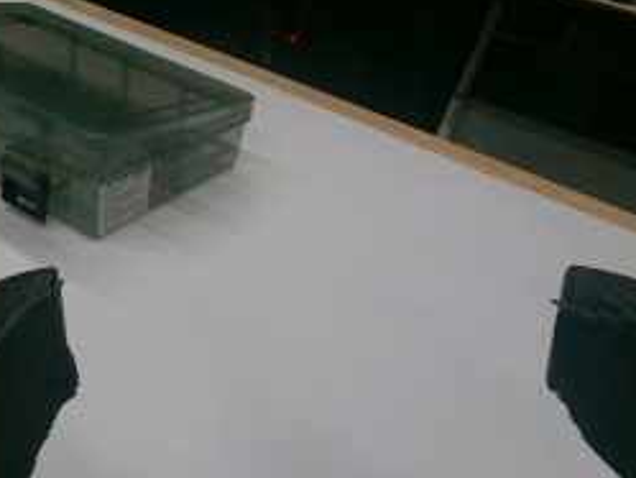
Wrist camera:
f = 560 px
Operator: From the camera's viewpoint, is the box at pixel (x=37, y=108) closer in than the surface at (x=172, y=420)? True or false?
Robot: False
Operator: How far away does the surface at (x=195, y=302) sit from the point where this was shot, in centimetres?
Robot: 23.9 centimetres
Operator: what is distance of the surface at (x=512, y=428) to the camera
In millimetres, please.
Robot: 230 millimetres
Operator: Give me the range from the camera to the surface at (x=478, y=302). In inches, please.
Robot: 11.8 inches
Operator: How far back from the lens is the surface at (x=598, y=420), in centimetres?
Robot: 8.3 centimetres
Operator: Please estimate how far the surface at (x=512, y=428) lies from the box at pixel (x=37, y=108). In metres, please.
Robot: 0.241 metres
